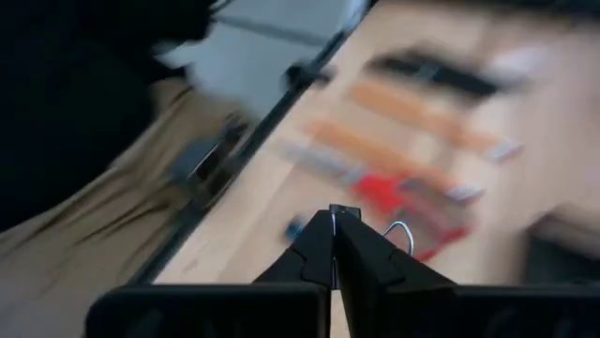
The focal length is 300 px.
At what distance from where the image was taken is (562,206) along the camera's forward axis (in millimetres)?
247

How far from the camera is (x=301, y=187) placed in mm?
281

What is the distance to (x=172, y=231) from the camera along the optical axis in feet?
0.876

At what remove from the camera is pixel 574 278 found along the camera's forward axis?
8.20 inches

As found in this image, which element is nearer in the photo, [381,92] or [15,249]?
[381,92]

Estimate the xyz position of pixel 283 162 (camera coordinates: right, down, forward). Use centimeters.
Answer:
(-1.8, -0.8, 30.1)

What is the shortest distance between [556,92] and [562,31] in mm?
129

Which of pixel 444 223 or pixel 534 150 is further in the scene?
pixel 534 150

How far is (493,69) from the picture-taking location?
35.5 cm

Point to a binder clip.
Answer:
(343,212)

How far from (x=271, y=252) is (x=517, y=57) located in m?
0.372

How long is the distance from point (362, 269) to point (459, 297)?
3.5 cm

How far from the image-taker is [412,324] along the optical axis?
44 mm

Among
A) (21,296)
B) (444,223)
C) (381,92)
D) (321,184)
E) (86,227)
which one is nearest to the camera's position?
(444,223)

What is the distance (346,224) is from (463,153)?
246 mm

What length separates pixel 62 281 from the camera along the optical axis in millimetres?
449

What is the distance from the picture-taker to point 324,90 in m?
0.361

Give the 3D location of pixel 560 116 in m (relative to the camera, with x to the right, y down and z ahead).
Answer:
(0.261, -0.055, 0.303)
